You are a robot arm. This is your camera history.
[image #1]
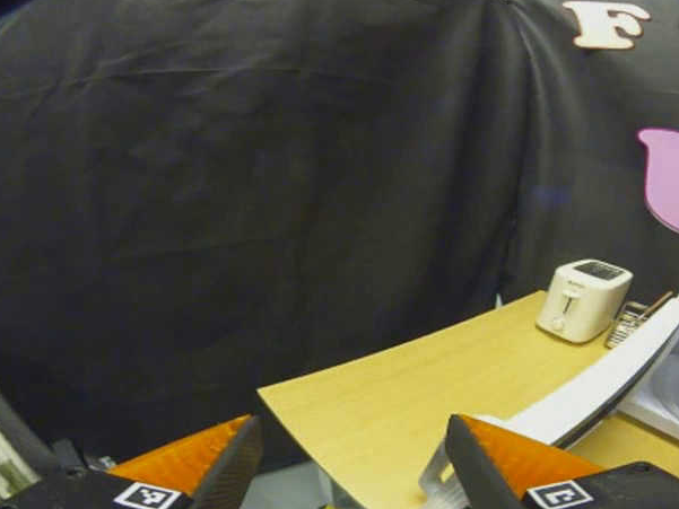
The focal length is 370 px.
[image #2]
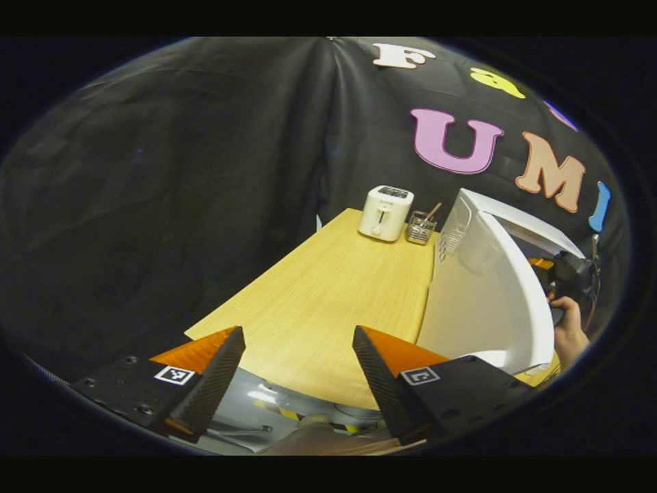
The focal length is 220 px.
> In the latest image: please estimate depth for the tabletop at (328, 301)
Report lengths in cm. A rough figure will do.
39
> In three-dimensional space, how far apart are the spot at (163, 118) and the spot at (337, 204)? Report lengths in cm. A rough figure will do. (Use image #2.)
68
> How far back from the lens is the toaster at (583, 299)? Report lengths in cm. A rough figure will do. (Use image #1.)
53
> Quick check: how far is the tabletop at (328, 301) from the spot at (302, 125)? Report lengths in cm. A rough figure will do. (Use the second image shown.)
56
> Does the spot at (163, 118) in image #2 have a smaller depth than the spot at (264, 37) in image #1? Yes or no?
yes
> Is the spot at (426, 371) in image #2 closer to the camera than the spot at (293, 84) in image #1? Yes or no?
yes
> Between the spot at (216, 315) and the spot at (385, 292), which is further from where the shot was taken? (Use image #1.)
spot at (385, 292)
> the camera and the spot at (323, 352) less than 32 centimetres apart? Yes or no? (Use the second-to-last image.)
no
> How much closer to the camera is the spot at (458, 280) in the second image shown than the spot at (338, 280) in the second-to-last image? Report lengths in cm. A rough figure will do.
37
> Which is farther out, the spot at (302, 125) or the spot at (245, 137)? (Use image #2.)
spot at (302, 125)
